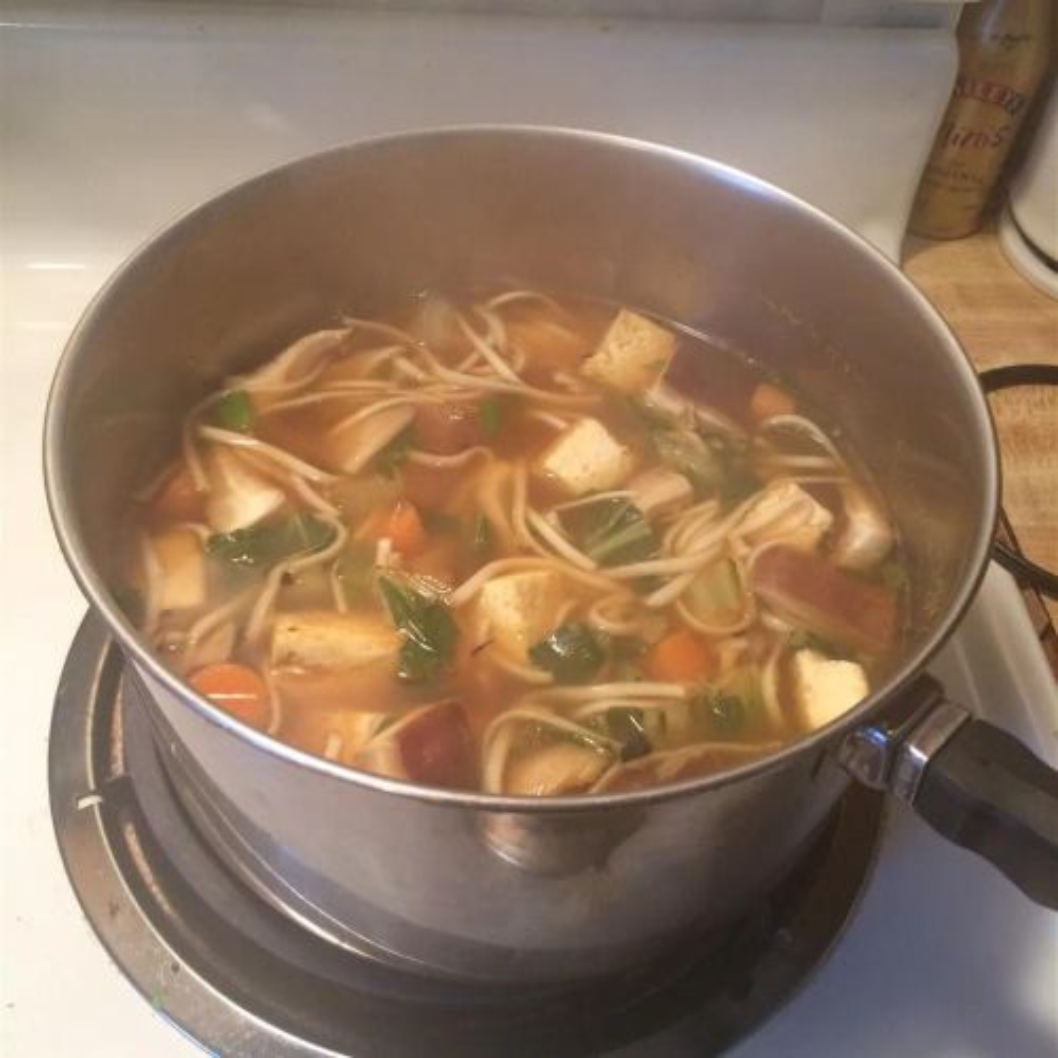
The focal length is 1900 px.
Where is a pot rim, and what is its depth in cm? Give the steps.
Pixel: (432, 792)
Edge pixels: (51, 496), (991, 496)
Span in pixels = 991 - 51 = 940 px
Physical span ~ 18.2 cm
Distance = focal length * physical span / span in pixels = 1900 * 18.2 / 940 = 36.8 cm
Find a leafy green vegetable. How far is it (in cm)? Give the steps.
Pixel: (271, 540)
Edge pixels: (208, 551), (333, 530)
Span in pixels = sqrt((333 - 208)**2 + (551 - 530)**2) = 127 px
Physical span ~ 3.3 cm
Distance = focal length * physical span / span in pixels = 1900 * 3.3 / 127 = 49.4 cm
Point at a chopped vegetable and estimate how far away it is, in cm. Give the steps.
Pixel: (826, 599)
Edge pixels: (754, 563), (896, 633)
Span in pixels = sqrt((896 - 754)**2 + (633 - 563)**2) = 158 px
Physical span ~ 4.1 cm
Distance = focal length * physical span / span in pixels = 1900 * 4.1 / 158 = 49.3 cm
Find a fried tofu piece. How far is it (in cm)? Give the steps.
Pixel: (333, 640)
Edge pixels: (271, 640), (398, 640)
Span in pixels = 398 - 271 = 127 px
Physical span ~ 3.1 cm
Distance = focal length * physical span / span in pixels = 1900 * 3.1 / 127 = 46.4 cm
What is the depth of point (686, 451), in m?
0.53
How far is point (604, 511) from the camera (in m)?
0.51
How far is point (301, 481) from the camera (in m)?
0.51
